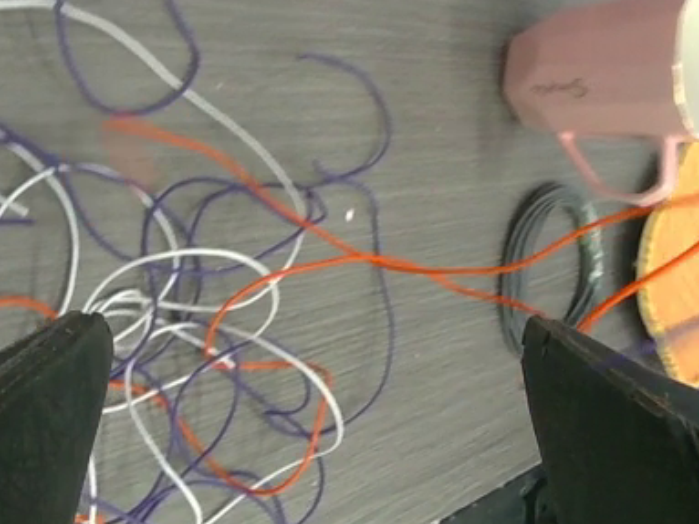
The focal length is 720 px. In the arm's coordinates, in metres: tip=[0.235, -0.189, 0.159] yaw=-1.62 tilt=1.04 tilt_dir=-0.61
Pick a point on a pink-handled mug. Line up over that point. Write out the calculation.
Pink-handled mug: pixel (643, 64)
Going straight down, the gripper lands at: (39, 275)
Gap right in the picture ≈ 0.267 m
Gap up in the picture ≈ 0.094 m
Picture right, in the arm's axes = (cos(yaw), sin(yaw)) = (cos(-1.62), sin(-1.62)) = (-0.049, -0.999)
Picture up, in the arm's axes = (-sin(yaw), cos(yaw)) = (0.999, -0.049)
Move = gap right × picture right + gap up × picture up = 0.267 × (-0.049, -0.999) + 0.094 × (0.999, -0.049) = (0.081, -0.271) m
Goal = tip + move = (0.235, -0.189) + (0.081, -0.271) = (0.316, -0.460) m
Length of the move = √(0.081² + (-0.271)²) = 0.283 m
Lined up before moving (within 0.02 m)? 0.283 ≥ 0.02, so no
